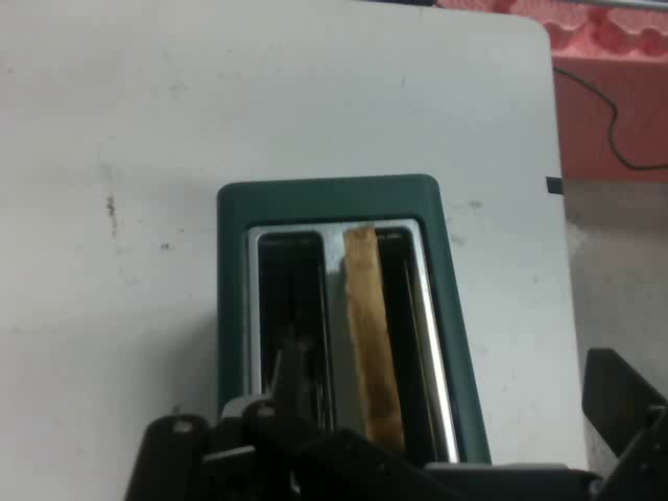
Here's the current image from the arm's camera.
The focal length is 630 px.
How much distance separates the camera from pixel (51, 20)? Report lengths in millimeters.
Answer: It's 636 mm away.
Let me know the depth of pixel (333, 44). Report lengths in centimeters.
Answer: I'd estimate 63.6 cm.
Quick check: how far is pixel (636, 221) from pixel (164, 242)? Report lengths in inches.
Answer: I get 40.9 in.
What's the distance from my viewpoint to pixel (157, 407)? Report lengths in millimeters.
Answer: It's roughly 454 mm from the lens.
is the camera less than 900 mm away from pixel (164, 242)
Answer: yes
